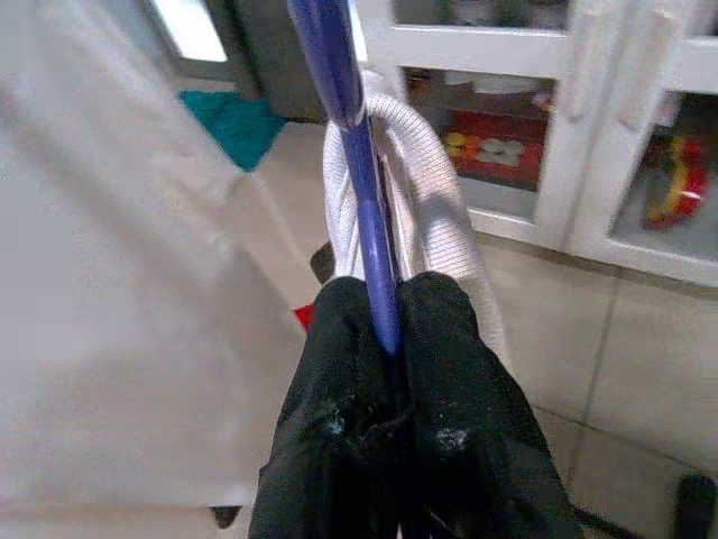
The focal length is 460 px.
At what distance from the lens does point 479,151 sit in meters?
1.000

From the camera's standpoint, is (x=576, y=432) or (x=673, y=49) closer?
(x=673, y=49)

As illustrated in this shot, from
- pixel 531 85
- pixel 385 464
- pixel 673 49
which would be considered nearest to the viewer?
pixel 385 464

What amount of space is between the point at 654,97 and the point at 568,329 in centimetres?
43.9

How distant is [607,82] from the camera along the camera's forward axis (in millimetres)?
574

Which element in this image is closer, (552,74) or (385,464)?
(385,464)

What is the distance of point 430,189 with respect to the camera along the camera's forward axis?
0.387ft

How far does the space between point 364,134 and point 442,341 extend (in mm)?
35

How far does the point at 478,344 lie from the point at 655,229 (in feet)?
2.905

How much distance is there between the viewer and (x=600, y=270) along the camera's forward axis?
894 mm

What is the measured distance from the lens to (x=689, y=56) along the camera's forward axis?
50.7 cm

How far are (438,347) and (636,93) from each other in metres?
0.642

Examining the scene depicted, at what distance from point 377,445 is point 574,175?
764 millimetres

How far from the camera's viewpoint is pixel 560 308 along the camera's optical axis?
87.1 cm

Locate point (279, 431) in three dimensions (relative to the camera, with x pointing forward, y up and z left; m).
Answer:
(0.063, -0.023, 0.011)

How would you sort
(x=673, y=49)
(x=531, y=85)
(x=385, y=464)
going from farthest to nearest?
(x=531, y=85) → (x=673, y=49) → (x=385, y=464)

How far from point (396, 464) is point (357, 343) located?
0.061 ft

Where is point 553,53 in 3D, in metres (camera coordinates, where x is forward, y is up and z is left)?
(0.590, 0.276, -0.253)

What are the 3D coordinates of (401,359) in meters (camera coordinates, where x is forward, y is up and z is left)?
(0.074, -0.015, -0.007)

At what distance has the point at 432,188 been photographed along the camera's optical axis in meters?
0.118

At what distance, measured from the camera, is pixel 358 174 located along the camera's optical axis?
75 mm

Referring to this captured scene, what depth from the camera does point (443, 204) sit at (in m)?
0.119

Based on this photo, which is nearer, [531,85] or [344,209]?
[344,209]
